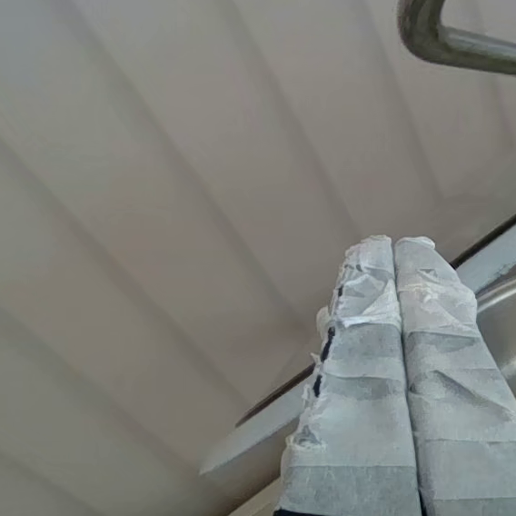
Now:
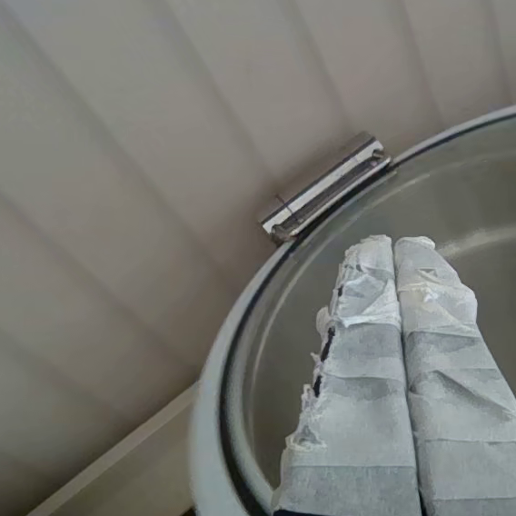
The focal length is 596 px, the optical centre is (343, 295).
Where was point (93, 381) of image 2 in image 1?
[200, 459]
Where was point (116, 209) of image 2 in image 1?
[237, 305]
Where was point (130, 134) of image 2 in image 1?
[255, 240]
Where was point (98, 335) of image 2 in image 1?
[209, 417]
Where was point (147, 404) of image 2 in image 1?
[246, 482]
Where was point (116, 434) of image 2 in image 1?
[216, 509]
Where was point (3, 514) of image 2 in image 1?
out of view
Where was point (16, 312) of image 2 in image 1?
[142, 397]
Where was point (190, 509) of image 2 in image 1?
out of view
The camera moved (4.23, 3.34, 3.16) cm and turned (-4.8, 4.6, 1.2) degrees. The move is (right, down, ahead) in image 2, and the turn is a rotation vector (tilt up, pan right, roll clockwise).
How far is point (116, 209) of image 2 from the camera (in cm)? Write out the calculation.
In image 1: (237, 305)
Lens distortion: small
Without the rotation = (237, 305) rotated by (4.8, -4.6, -1.2) degrees = (186, 257)
Parallax in x = 186 − 116 = 70 px
Pixels from centre = 186 − 343 = -157 px
Depth = (focal length × move right − pixels from centre × move ahead) / parallax = (596 × 4.23 − (-157) × 3.16) / 70 = (2521.08 − (-496.12)) / 70 = 3017.2 / 70 = 43.1 cm
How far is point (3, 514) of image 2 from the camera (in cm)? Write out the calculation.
In image 1: out of view, so can't triangulate
Depth by eye ≈ 50.3 cm
